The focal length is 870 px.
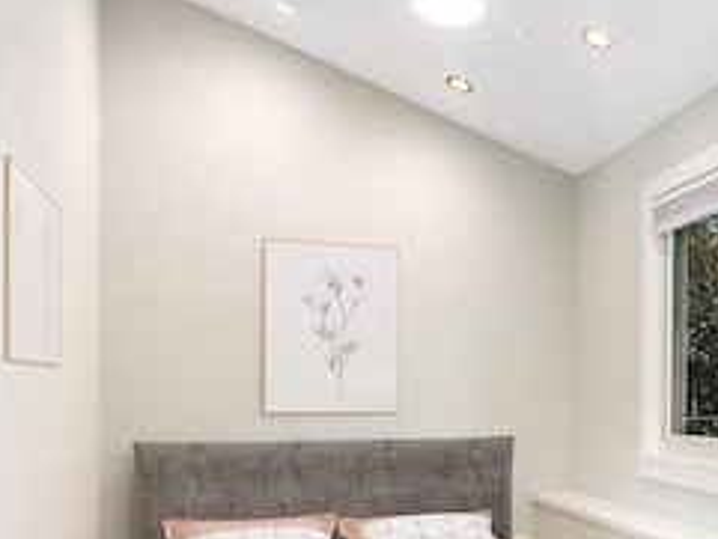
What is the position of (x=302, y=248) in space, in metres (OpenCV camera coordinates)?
(-0.24, -0.09, 4.68)

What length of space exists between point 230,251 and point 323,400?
0.86m

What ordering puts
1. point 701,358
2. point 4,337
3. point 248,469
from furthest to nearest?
point 248,469 → point 701,358 → point 4,337

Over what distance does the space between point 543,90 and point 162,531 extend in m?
2.71

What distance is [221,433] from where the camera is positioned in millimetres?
4530

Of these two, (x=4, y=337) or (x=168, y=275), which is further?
(x=168, y=275)

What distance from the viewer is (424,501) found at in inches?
176

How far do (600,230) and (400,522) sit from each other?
1.81 m

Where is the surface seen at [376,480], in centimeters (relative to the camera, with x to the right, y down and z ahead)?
(10, 108, 446)

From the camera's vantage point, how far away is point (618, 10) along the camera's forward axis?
3.16 m

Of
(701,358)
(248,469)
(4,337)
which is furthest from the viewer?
(248,469)

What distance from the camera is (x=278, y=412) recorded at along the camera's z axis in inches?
180

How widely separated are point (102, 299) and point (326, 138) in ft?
4.35

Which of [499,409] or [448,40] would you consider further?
[499,409]

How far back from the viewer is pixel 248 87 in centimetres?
477

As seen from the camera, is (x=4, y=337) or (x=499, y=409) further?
(x=499, y=409)

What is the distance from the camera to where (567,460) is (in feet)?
15.3

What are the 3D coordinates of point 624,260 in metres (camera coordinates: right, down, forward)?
(1.30, -0.06, 4.15)

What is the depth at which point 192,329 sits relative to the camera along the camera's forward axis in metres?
4.59

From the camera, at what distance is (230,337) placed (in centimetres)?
461

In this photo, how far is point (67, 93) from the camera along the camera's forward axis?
378cm

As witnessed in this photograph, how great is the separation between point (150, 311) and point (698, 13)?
114 inches

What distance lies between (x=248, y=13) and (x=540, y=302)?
2011 millimetres
